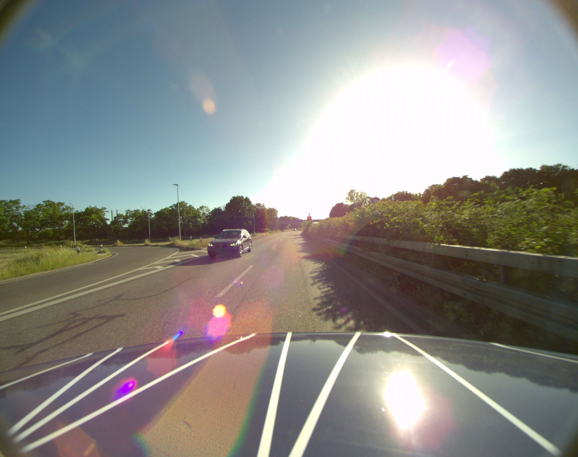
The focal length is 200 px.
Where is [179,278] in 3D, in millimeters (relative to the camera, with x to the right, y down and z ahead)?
(-3939, 1715, 7250)

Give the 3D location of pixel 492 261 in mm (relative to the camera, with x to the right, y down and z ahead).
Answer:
(3571, 536, 3577)

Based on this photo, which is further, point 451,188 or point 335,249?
point 451,188

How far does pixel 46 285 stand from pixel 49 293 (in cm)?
218

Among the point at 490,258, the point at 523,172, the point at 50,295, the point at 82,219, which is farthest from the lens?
the point at 523,172

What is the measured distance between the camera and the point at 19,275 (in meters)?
9.33

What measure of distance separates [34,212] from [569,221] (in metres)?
78.7

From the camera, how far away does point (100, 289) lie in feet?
20.4

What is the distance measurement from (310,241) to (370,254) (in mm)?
19351

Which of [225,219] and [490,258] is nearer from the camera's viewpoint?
[490,258]

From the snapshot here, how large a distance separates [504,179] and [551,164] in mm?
11524

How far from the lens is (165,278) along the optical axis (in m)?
7.34

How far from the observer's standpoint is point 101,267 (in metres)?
11.6

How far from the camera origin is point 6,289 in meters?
7.27

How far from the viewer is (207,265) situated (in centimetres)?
974

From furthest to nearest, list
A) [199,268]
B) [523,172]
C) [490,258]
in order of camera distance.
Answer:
[523,172], [199,268], [490,258]

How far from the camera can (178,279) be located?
721cm

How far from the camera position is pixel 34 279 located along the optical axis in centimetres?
914

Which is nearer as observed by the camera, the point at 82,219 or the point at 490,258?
the point at 490,258

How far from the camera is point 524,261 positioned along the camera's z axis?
3065 mm

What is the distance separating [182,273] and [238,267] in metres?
2.21

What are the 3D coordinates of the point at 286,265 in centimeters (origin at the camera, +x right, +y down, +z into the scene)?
(-16, 161, 929)

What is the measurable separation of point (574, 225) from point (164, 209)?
9149 cm
